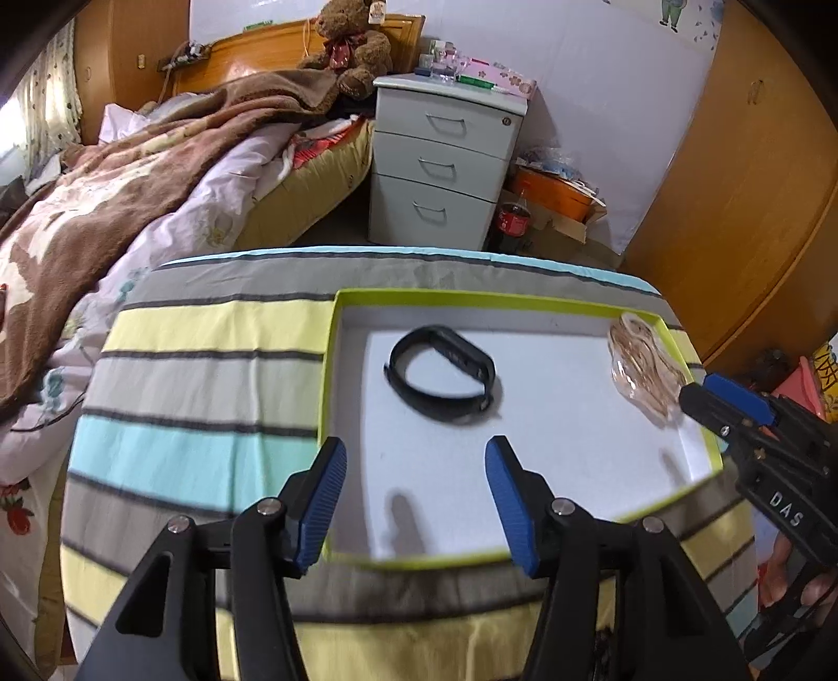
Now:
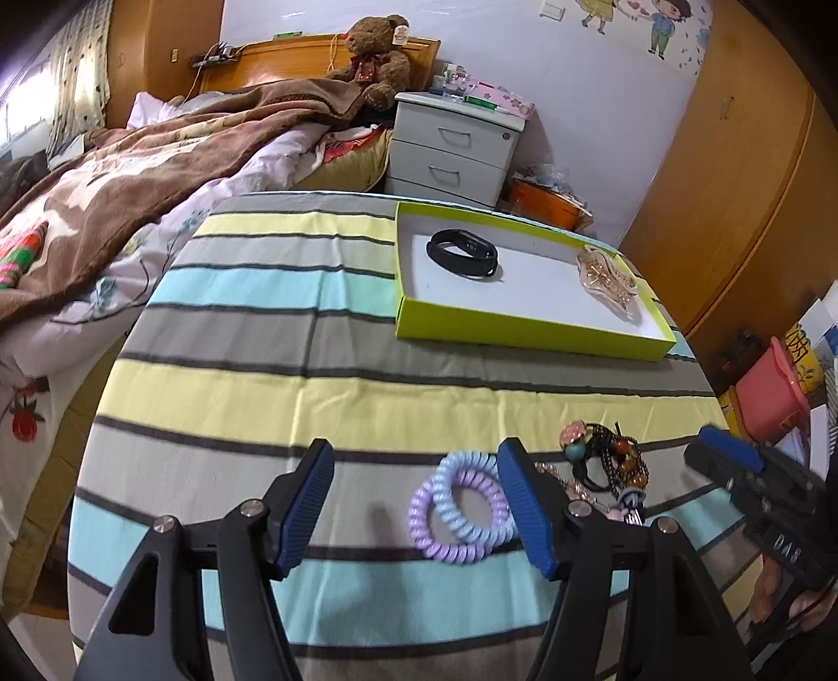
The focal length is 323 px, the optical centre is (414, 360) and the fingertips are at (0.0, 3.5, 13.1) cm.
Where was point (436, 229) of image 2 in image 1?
[401, 329]
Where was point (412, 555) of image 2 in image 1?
out of view
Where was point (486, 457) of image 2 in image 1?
out of view
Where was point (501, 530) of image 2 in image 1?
out of view
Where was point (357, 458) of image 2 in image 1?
out of view
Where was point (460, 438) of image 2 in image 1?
out of view
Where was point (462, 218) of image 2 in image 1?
[443, 301]
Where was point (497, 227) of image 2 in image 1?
[497, 307]
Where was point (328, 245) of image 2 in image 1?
[245, 374]
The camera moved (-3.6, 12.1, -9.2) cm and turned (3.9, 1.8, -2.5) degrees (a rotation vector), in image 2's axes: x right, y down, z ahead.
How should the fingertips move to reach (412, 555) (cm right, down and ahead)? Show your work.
In image 1: out of view, so can't triangulate
Depth by eye ≈ 13.7 cm
Right of the camera ≈ -0.1 cm
Down from the camera ≈ 9.5 cm
From the fingertips = (right, down, depth) − fingertips = (-0.1, 9.5, 13.7) − (0.0, 3.5, 13.1) = (-0.1, 6.0, 0.6) cm
Between the fingers? no
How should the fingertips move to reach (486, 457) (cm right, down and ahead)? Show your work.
In image 1: out of view, so can't triangulate
Depth by eye ≈ 16.8 cm
Right of the camera ≈ 4.0 cm
Down from the camera ≈ 5.3 cm
From the fingertips = (right, down, depth) − fingertips = (4.0, 5.3, 16.8) − (0.0, 3.5, 13.1) = (4.0, 1.8, 3.7) cm
Between the fingers? no
